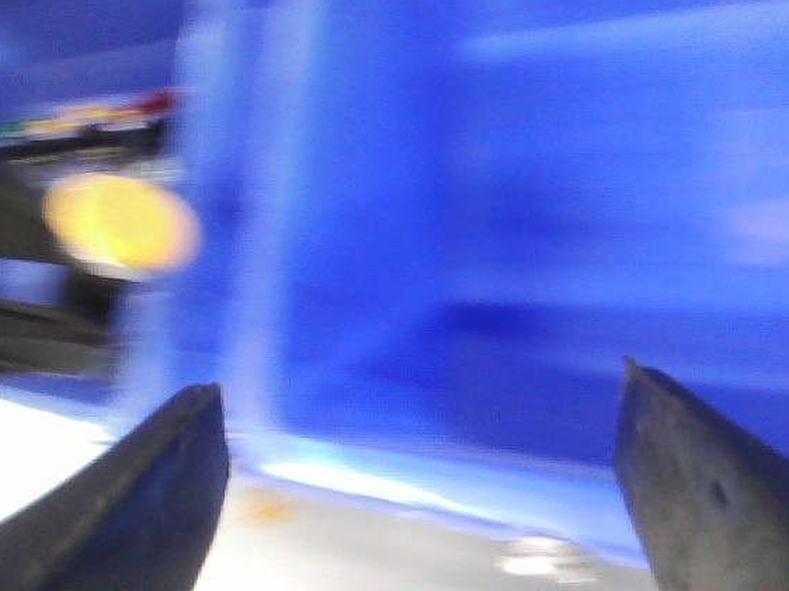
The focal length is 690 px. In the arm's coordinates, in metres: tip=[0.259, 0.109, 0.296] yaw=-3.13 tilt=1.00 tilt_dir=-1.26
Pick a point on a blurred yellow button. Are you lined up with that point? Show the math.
Blurred yellow button: at (117, 222)
Going straight down, the gripper lands at: (584, 530)
Offset right in the image ~ -0.117 m
Offset up in the image ~ 0.091 m
Image right, in the arm's axes = (cos(yaw), sin(yaw)) = (cos(-3.13), sin(-3.13)) = (-1.000, -0.012)
Image up, in the arm's axes = (-sin(yaw), cos(yaw)) = (0.012, -1.000)
Move = offset right * image right + offset up * image up = -0.117 * (-1.000, -0.012) + 0.091 * (0.012, -1.000) = (0.118, -0.090) m
Goal = tip + move = (0.259, 0.109) + (0.118, -0.090) = (0.377, 0.019) m
Length of the move = sqrt(0.118**2 + (-0.090)**2) = 0.148 m
Lined up (within 0.02 m)? 0.148 >= 0.02, so no
